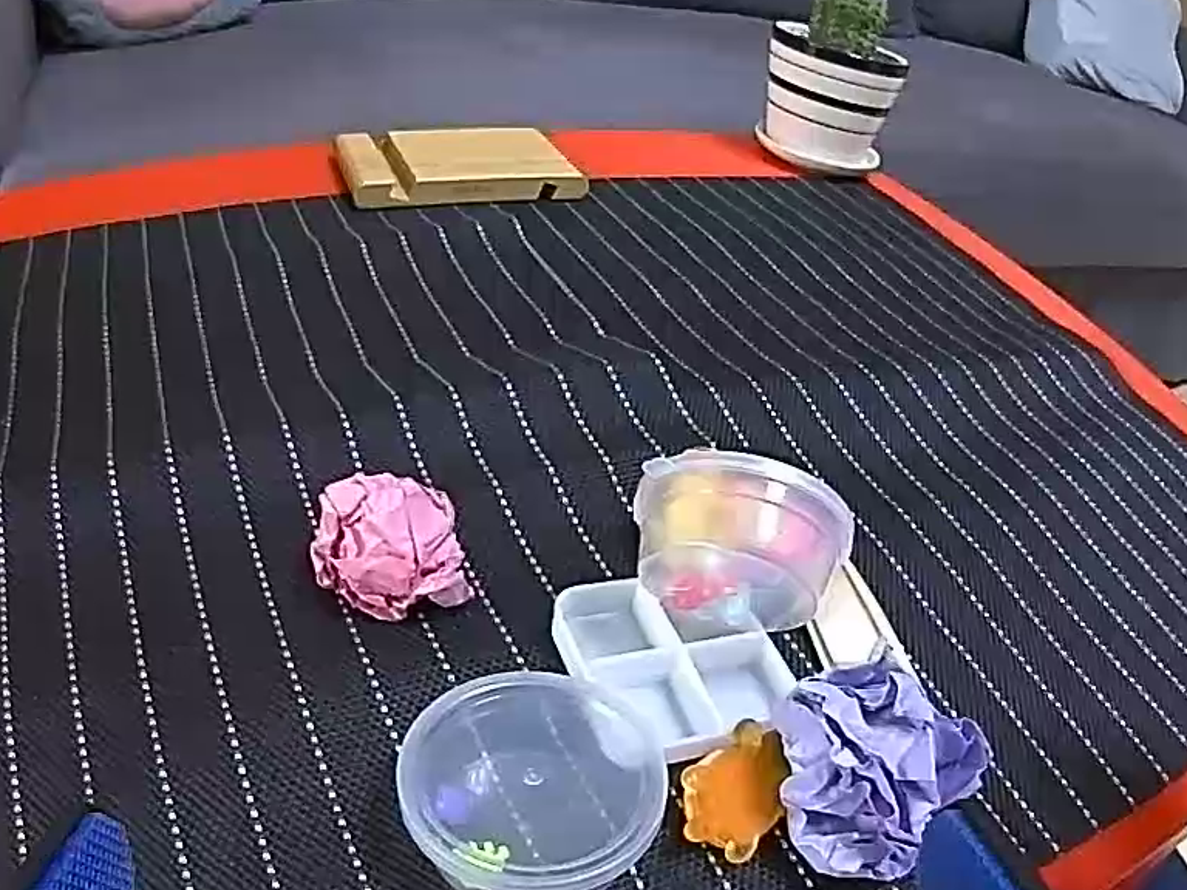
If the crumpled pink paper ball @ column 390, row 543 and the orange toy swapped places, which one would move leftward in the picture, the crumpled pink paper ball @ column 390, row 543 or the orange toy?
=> the orange toy
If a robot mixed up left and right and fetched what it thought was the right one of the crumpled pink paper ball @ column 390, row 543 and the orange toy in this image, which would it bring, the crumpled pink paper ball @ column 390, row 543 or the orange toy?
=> the crumpled pink paper ball
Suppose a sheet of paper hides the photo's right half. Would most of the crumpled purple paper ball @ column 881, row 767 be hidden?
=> yes
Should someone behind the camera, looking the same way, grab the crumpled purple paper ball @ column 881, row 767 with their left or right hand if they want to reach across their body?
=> left
